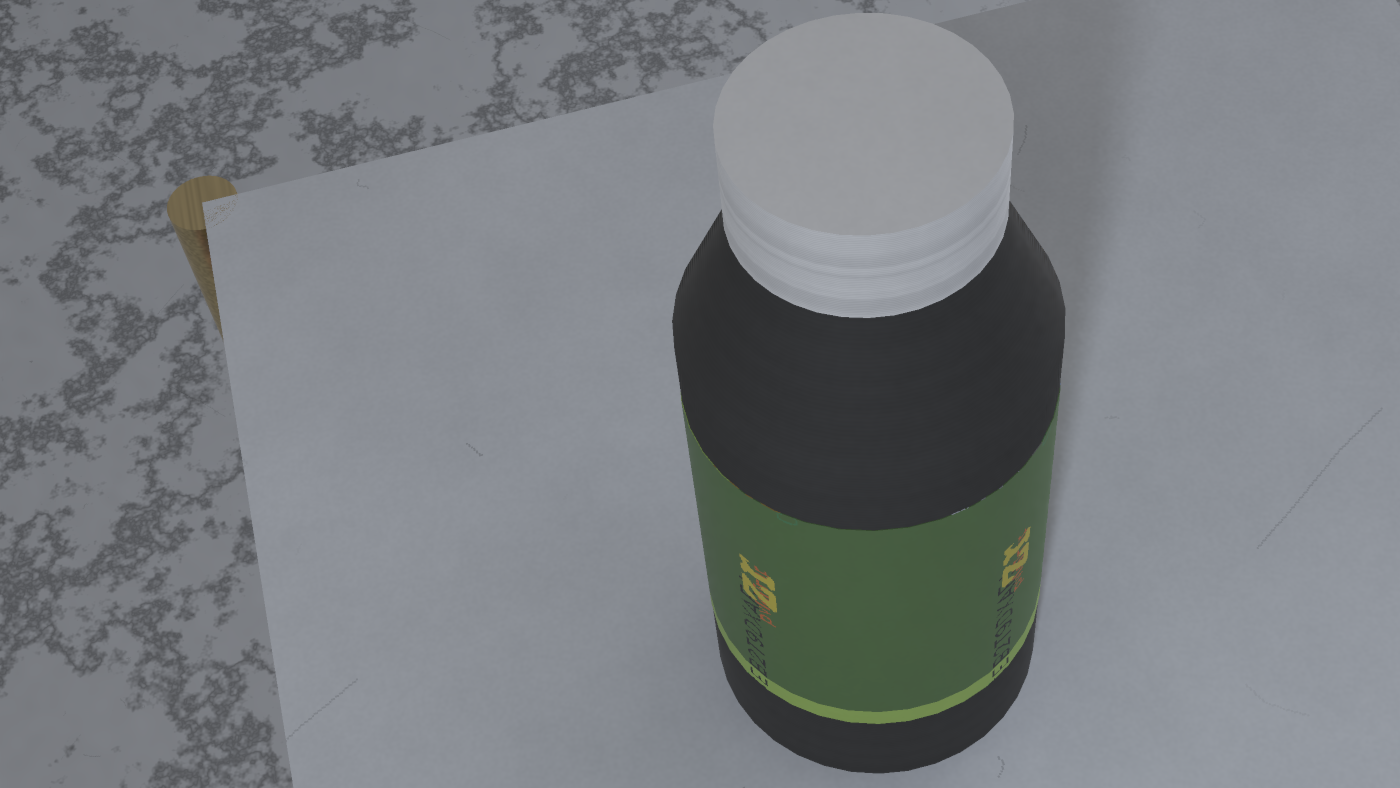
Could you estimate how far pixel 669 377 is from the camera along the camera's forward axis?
0.325 metres

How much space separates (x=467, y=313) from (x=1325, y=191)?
0.137 meters

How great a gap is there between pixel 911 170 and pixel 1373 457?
0.424 feet

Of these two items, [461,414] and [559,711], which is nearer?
[559,711]

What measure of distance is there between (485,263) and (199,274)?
55 mm

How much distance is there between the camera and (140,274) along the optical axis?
2.057 metres

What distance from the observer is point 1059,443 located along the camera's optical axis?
312 mm

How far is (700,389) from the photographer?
232 mm

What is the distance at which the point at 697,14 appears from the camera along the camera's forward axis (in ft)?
7.224

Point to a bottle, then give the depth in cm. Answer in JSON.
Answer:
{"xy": [870, 394], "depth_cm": 22.0}

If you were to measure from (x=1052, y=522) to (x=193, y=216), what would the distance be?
151 mm

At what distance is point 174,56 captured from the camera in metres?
2.227

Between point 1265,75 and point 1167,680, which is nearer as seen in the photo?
point 1167,680

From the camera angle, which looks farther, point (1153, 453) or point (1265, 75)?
point (1265, 75)

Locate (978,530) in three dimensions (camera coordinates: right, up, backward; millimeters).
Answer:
(31, -15, -240)

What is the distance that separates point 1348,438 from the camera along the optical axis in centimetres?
30.9

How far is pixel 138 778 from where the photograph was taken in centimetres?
174.2

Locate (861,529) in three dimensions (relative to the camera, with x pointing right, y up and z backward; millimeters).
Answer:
(18, -15, -234)
